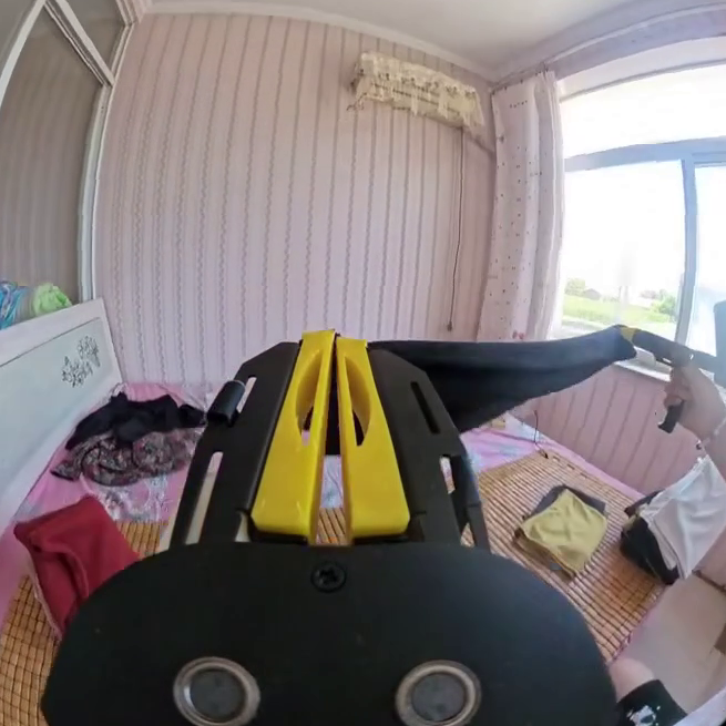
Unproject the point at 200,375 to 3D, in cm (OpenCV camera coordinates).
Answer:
(-109.2, 9.9, 192.7)

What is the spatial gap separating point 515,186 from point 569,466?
2.095m

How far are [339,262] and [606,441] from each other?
7.147 feet

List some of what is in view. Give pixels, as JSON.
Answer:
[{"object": "red garment", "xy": [77, 549]}, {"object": "window", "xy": [703, 266]}, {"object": "bed", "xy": [43, 615]}, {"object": "black long sleeve", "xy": [492, 368]}]

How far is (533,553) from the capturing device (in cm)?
85.7

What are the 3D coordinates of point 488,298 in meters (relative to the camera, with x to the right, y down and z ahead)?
(1.074, -0.528, 2.511)

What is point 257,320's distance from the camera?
1.972m

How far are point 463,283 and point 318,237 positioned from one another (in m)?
1.296

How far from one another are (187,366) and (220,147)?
143.4 cm

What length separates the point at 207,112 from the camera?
4.543 feet

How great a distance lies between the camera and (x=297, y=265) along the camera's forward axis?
1.955m

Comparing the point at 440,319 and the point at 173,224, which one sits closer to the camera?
the point at 173,224

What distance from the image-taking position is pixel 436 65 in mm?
1802

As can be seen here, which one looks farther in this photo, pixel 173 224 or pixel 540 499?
pixel 173 224

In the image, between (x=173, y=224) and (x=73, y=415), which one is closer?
(x=73, y=415)

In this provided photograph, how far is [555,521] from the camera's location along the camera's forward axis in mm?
946

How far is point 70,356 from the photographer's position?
1081mm

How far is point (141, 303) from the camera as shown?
162.0 centimetres
